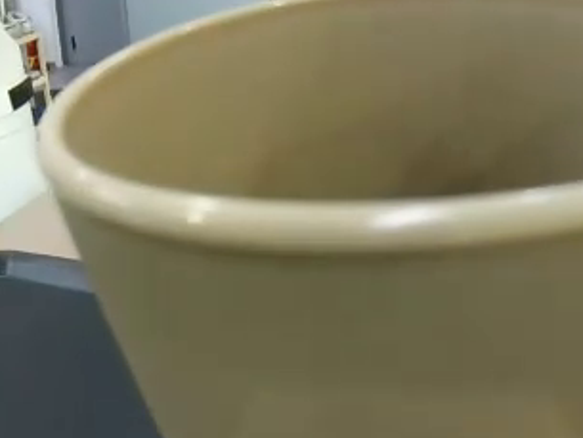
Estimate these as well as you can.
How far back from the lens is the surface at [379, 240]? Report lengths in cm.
5.2 cm
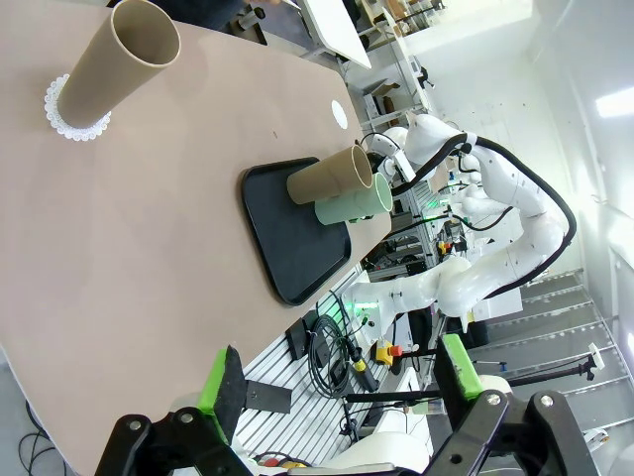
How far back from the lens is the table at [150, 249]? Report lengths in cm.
42.4 cm
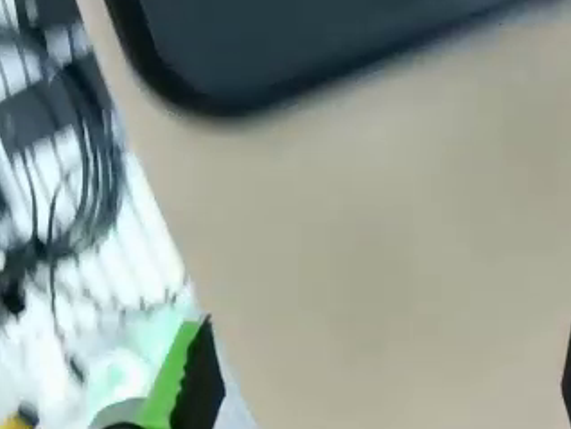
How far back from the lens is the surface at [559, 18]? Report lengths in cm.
25.9 cm
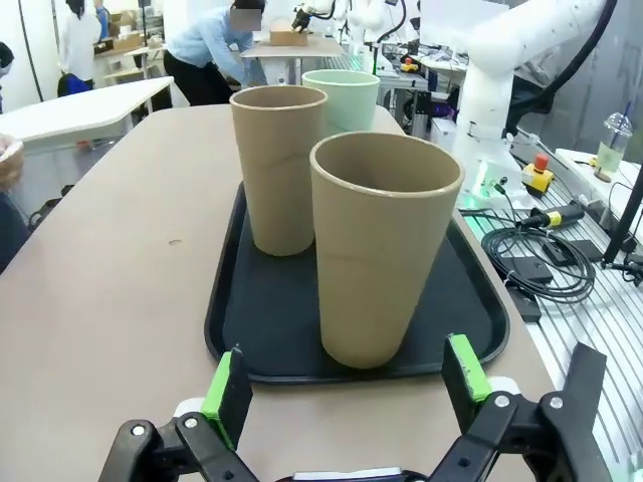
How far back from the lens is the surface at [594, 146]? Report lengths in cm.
254.5 cm
